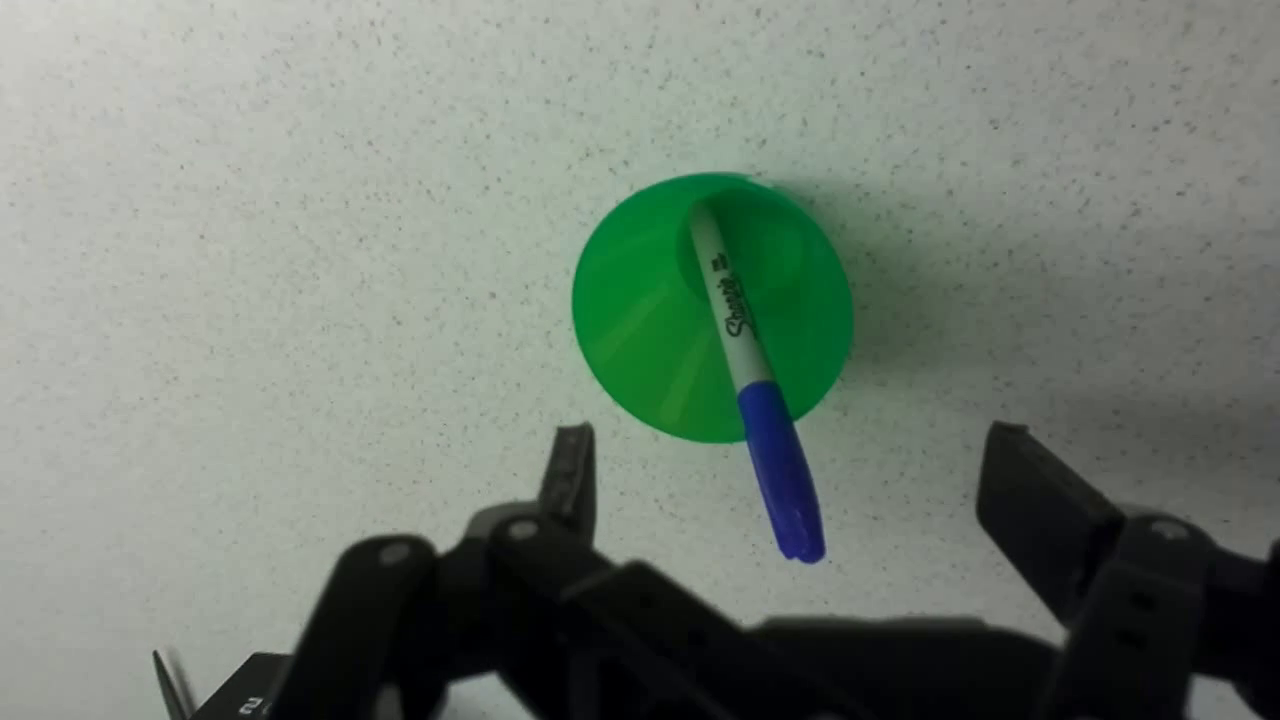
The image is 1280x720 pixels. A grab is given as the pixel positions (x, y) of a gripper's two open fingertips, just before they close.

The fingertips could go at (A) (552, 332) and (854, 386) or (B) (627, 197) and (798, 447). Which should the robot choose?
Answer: A

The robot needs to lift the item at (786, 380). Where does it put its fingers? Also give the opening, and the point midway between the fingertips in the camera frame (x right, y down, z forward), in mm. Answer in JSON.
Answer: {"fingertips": [[571, 331], [878, 322]], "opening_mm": 89, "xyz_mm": [21, -10, 211]}

